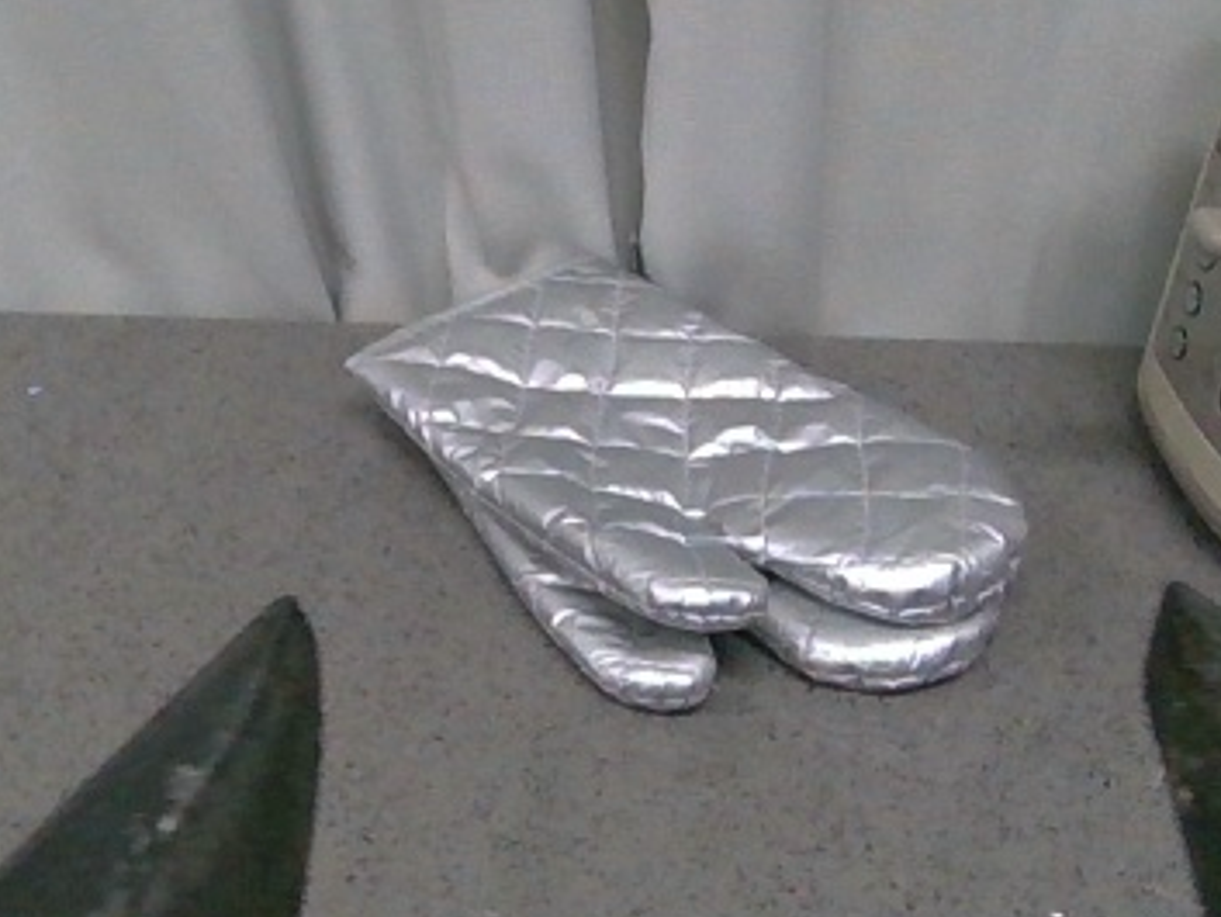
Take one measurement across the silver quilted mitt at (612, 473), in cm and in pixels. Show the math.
Physical span ≈ 27.9 cm
Edges: (372, 350), (972, 657)
Span in pixels = √((972 - 372)² + (657 - 350)²) = 674 px
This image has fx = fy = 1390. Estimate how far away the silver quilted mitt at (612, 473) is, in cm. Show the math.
Distance from the camera = focal length × physical span / span in pixels = 1390 × 27.9 / 674 = 57.5 cm
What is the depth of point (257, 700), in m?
0.085
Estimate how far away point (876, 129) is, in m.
0.649
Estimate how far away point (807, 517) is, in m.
0.507
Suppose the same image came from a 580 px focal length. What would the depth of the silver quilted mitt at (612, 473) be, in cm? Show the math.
Distance from the camera = focal length × physical span / span in pixels = 580 × 27.9 / 674 = 24.0 cm
